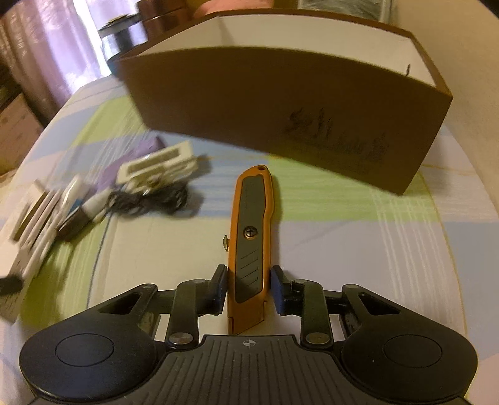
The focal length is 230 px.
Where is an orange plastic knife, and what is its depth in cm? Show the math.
Location: (248, 245)
Edges: (225, 248), (270, 251)
Size in the image = √((270 - 225)² + (251 - 248)²) = 45 px
True size ≈ 2.9 cm
Distance = focal length × true size / size in the image = 230 × 2.9 / 45 = 14.8 cm
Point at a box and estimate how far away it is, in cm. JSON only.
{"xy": [345, 94], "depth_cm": 14.1}
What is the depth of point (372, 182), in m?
0.199
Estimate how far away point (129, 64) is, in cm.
19.8
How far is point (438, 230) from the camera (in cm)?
17.0
